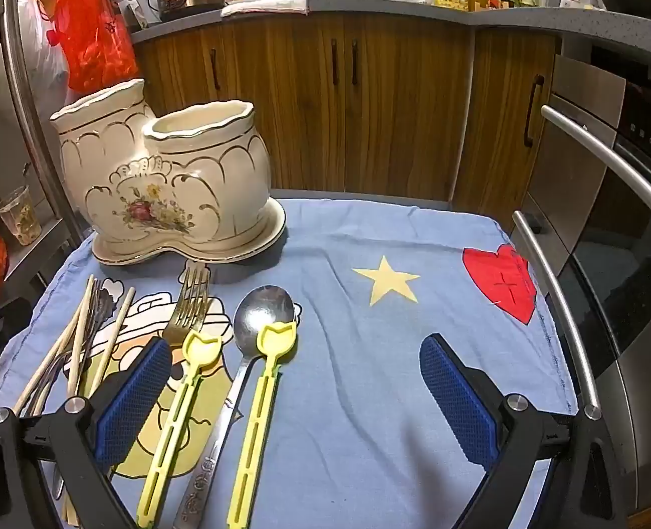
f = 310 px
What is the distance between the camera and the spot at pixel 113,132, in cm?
16.0

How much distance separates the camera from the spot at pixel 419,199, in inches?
43.3

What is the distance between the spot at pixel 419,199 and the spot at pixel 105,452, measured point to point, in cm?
116.0

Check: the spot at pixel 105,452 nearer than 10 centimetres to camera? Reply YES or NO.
YES.

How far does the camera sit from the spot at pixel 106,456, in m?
0.054

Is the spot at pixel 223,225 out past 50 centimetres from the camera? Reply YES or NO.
NO.

